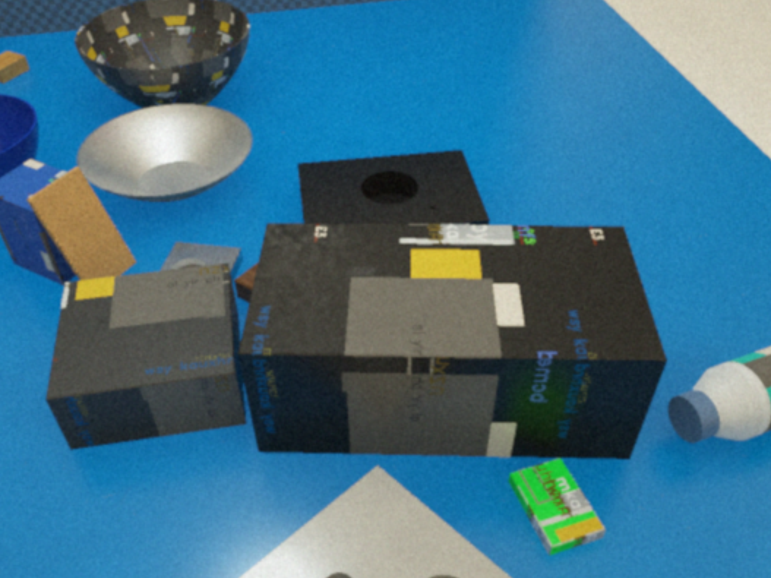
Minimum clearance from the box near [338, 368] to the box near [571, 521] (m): 0.006
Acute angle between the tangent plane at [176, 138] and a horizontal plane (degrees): 36
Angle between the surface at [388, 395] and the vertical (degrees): 0
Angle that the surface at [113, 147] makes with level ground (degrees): 40
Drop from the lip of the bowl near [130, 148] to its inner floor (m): 0.035
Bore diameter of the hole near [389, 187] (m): 0.048
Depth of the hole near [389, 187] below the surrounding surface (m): 0.023
